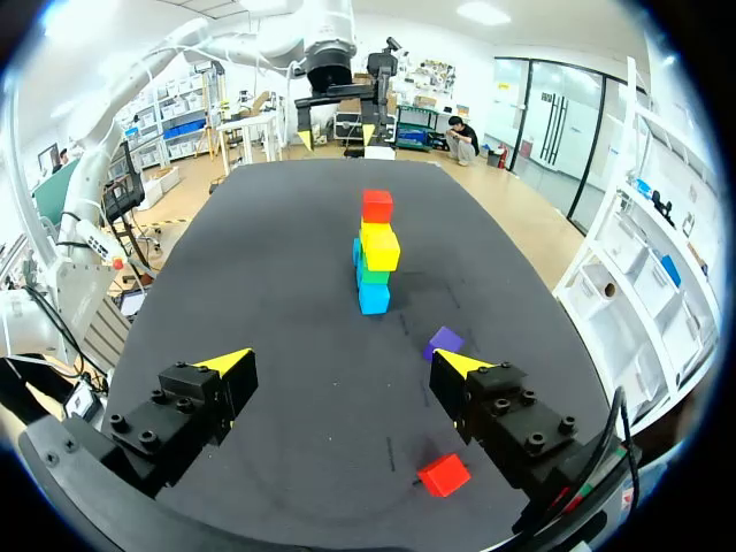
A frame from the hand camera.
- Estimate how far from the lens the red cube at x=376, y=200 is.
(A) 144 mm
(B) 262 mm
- B
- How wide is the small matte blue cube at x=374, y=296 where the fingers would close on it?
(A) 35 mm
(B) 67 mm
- A
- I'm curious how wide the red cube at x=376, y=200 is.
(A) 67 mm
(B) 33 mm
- B
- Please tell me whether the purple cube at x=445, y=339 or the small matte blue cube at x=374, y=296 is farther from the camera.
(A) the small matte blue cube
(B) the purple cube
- A
